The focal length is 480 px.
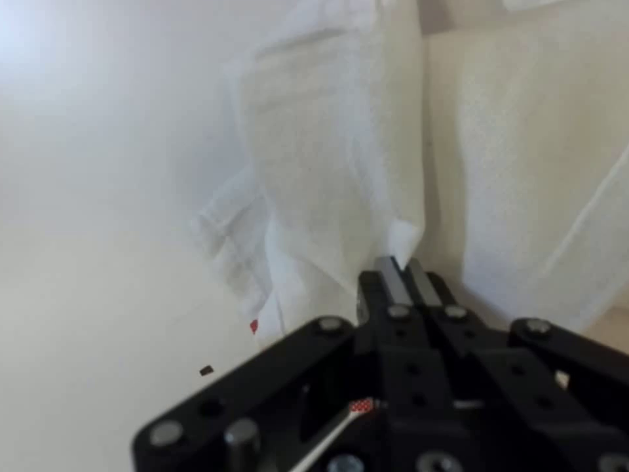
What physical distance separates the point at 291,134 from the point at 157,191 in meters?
0.099

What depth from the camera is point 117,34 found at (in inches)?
9.31

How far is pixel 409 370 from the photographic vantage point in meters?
0.097

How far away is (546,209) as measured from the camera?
0.173 metres

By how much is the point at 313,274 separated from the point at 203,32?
130 millimetres

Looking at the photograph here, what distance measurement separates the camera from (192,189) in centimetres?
24.0

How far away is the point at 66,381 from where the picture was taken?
0.270 m

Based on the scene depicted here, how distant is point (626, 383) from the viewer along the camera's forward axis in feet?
0.336

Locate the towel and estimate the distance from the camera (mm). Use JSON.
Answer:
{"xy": [341, 143], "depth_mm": 172}

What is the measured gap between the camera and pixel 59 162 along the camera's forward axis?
9.92 inches

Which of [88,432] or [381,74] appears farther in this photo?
[88,432]

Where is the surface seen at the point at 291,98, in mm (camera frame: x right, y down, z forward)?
(-9, -50, 175)

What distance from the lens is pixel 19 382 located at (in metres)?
0.276

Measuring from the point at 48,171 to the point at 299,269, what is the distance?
0.516ft

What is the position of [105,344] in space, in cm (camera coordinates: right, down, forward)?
(-11.5, 6.0, 26.2)

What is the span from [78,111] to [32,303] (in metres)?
0.110

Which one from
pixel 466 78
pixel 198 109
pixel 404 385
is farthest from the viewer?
pixel 198 109

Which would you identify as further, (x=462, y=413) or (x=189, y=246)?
(x=189, y=246)
